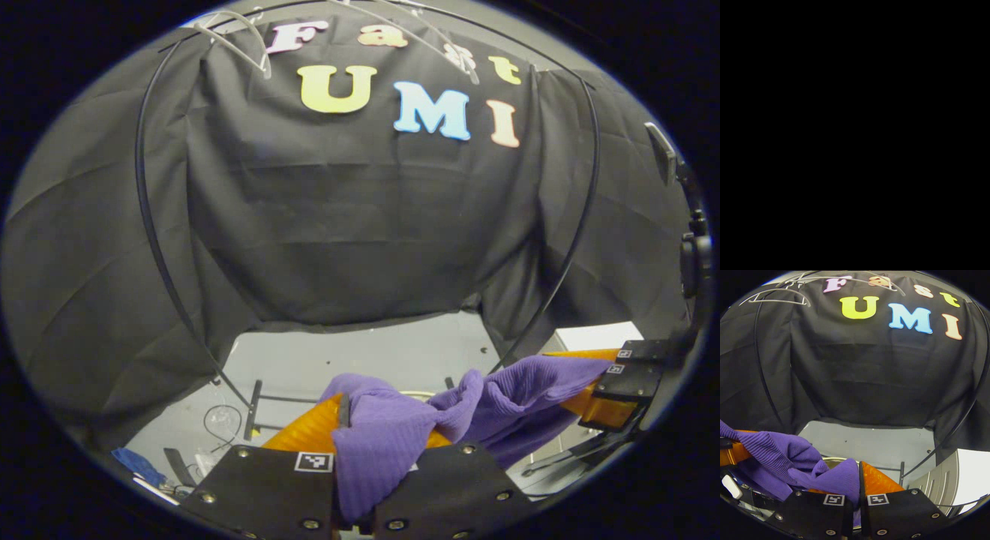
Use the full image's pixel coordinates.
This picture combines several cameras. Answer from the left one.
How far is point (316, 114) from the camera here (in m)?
0.78

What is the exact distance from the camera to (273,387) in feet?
3.36

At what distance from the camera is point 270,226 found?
104.3 centimetres

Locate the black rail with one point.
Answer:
(143, 195)

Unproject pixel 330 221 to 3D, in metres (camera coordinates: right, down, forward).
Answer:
(-0.127, -0.246, 1.045)

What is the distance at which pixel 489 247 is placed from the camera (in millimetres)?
1209

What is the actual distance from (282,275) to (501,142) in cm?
133.6

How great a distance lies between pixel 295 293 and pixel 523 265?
1311 millimetres

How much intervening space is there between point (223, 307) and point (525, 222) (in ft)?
5.80

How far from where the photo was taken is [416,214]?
1.04 m

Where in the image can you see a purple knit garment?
[387, 435]

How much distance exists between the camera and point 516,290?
1.21 meters

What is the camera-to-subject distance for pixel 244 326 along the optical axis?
135.7 centimetres

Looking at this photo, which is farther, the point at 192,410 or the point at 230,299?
the point at 230,299

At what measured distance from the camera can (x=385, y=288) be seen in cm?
129.1

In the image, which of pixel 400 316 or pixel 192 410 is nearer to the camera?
pixel 192 410

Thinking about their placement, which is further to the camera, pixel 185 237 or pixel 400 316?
pixel 400 316

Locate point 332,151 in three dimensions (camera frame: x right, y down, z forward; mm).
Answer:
(-110, -553, 874)

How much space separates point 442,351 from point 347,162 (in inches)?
47.21
